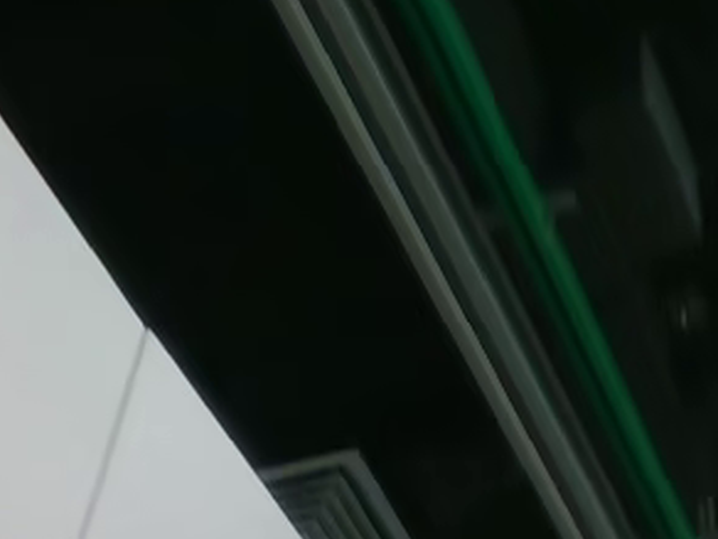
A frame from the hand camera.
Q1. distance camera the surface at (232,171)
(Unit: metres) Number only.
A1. 2.91

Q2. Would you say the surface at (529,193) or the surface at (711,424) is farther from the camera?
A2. surface at (711,424)

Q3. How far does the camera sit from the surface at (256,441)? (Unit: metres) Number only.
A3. 3.38

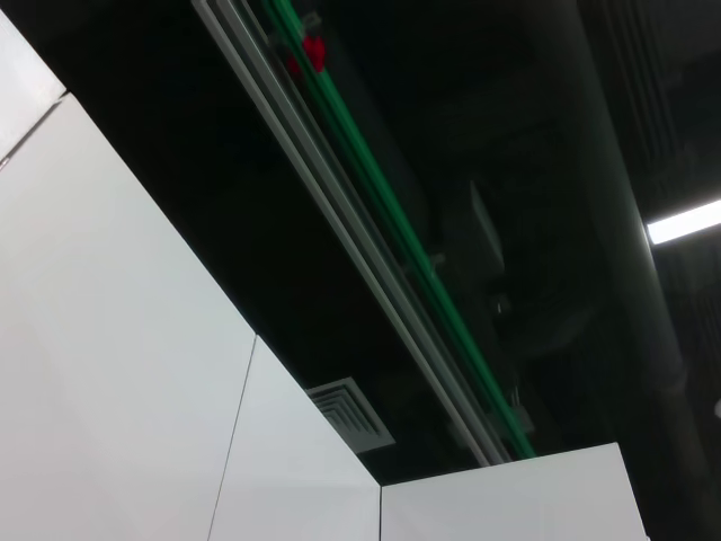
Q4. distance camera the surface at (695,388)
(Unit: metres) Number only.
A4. 3.79

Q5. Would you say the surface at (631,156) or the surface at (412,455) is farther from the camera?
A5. surface at (412,455)

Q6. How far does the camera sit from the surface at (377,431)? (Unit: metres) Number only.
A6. 3.66

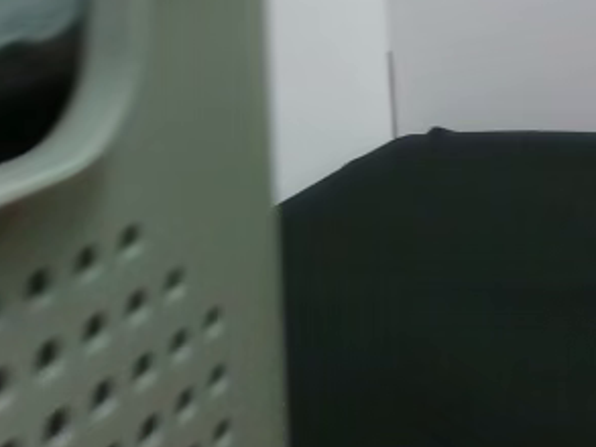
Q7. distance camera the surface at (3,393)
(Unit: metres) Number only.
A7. 0.16

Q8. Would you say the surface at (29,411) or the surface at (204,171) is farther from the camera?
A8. surface at (204,171)

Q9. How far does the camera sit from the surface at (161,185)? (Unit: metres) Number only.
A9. 0.19

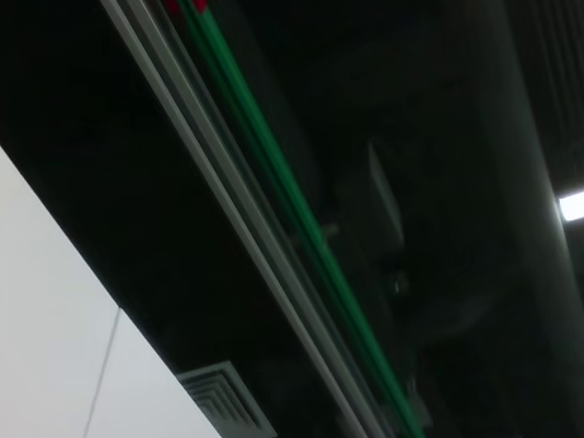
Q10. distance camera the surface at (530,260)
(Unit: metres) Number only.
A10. 3.36

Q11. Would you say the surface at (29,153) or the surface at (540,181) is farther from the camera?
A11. surface at (540,181)

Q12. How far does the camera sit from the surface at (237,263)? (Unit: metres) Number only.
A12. 3.03

